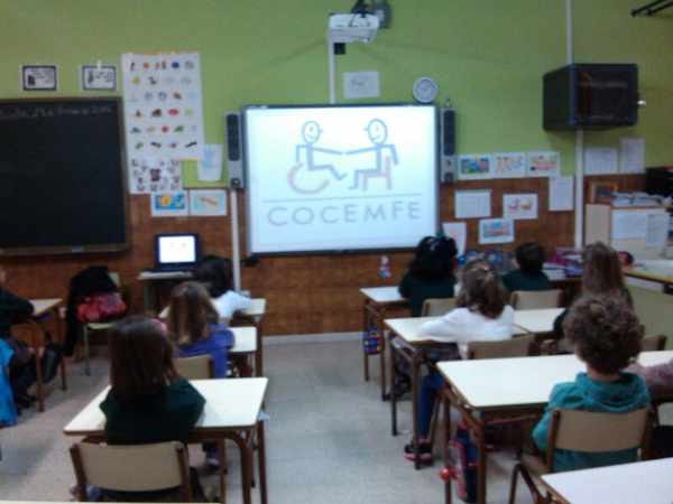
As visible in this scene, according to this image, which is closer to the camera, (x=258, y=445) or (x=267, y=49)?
(x=258, y=445)

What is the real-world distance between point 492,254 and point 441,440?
2.68 meters

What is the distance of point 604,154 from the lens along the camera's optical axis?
6.06 metres

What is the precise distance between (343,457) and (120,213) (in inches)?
126

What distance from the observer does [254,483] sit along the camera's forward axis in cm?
314

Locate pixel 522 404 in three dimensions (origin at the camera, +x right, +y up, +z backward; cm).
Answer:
(61, -50, -212)

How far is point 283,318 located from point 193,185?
1.43 metres

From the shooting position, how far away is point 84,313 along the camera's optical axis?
191 inches

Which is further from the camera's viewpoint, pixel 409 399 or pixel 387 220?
pixel 387 220

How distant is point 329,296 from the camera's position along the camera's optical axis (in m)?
5.86

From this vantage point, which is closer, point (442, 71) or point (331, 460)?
point (331, 460)

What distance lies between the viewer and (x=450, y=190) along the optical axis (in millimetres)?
5910

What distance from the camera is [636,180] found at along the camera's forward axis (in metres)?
6.12

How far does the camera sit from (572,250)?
5.91 m

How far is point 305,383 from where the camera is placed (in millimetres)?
4645

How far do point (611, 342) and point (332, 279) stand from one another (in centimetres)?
406

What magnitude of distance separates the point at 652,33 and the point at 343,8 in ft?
9.59

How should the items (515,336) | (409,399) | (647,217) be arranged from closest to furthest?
(515,336) < (409,399) < (647,217)

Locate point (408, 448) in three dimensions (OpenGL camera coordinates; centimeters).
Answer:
(38, -103, -338)

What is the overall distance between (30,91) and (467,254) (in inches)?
159

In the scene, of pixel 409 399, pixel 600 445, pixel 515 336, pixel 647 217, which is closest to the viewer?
pixel 600 445

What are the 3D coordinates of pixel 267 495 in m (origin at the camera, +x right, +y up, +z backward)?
(-0.31, -1.11, -2.93)

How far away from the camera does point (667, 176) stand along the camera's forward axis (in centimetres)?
579
